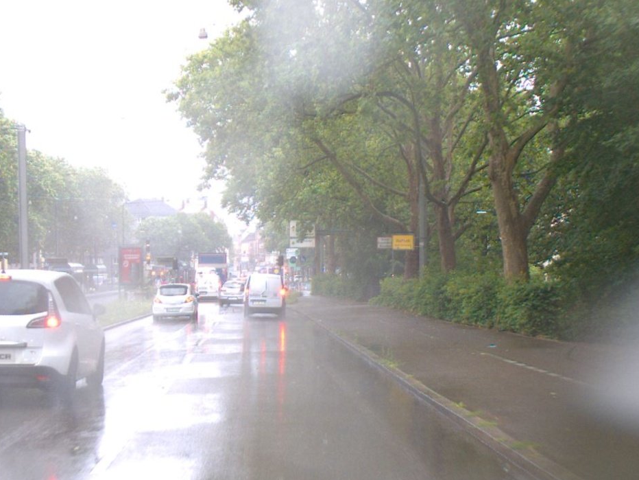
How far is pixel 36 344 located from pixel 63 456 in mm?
1321

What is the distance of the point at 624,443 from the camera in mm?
9952

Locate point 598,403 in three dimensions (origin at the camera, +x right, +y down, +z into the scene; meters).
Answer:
(3.29, 1.83, 13.08)

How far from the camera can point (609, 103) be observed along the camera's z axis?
25148mm

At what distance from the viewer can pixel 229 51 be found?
136 feet

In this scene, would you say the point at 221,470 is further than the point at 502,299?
No

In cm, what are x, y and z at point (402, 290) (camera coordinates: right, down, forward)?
(379, 220, 5090)

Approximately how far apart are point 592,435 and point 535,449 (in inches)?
42.7

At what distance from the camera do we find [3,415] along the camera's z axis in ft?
42.3

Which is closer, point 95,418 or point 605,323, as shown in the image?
point 95,418

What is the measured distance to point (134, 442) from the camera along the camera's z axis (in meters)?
10.8

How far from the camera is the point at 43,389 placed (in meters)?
13.0

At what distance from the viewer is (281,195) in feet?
220

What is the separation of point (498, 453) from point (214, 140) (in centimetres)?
3220

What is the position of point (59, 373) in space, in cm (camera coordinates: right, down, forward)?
(-311, 152, 1313)

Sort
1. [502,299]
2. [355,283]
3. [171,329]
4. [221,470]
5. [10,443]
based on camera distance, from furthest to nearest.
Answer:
1. [355,283]
2. [171,329]
3. [502,299]
4. [10,443]
5. [221,470]

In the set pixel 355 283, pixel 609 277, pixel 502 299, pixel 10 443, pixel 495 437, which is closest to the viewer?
pixel 495 437

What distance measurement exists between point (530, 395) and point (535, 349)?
8.19 meters

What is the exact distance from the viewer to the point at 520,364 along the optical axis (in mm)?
19168

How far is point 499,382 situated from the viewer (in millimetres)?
16080

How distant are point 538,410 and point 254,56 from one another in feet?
73.6

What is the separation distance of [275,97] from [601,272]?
1131cm

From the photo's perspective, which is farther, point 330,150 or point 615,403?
point 330,150
